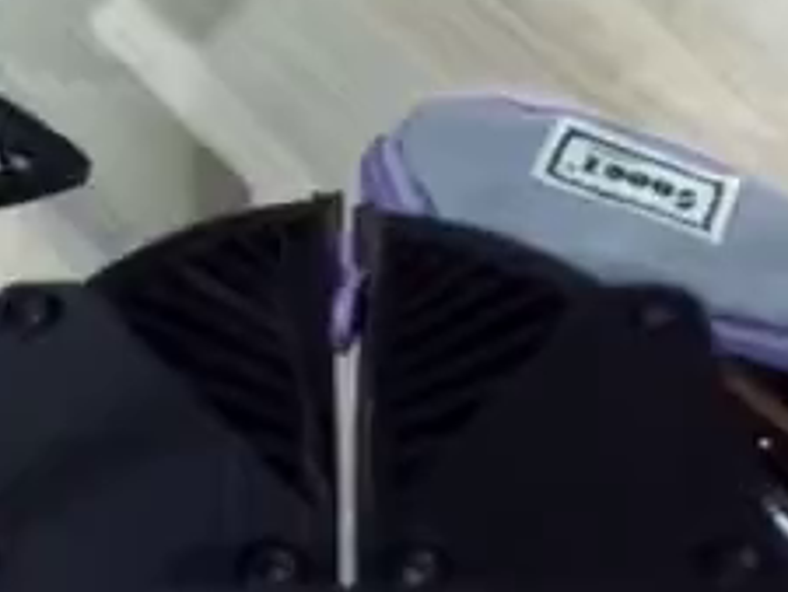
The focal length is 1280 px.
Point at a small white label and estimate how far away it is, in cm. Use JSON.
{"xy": [593, 166], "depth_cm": 25.9}
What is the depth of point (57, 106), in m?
0.37
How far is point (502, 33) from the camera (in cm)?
32.8
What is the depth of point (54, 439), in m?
0.13
